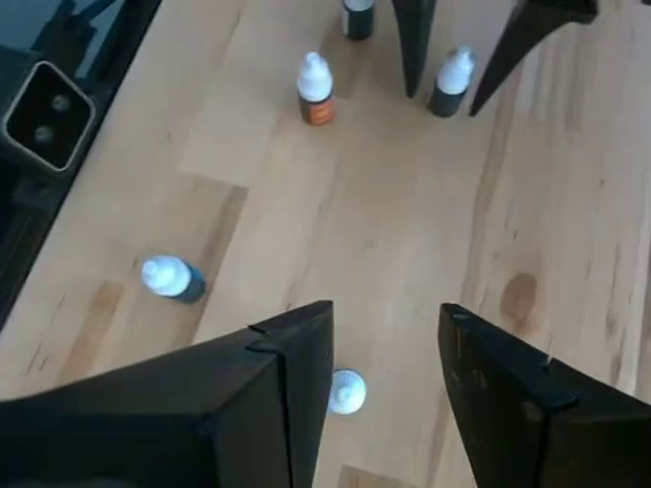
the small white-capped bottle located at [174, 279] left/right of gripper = Left.
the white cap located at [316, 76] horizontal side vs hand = Left.
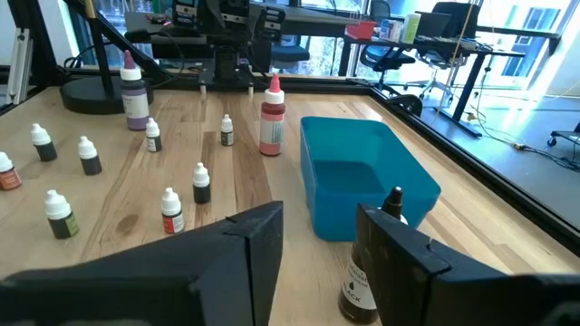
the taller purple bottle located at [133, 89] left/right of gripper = Left.
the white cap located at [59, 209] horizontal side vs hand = Left.
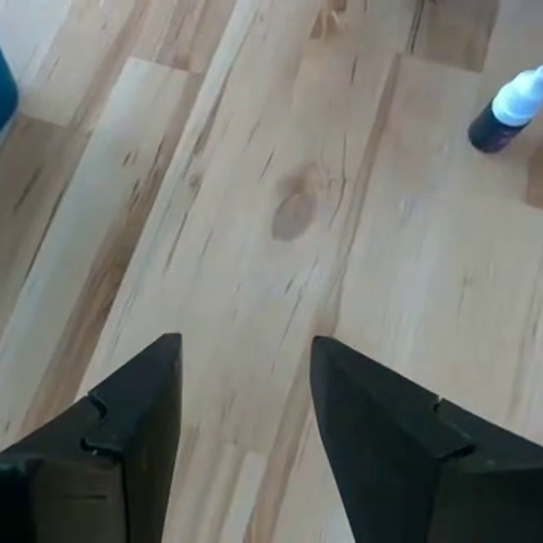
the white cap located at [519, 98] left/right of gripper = Right.
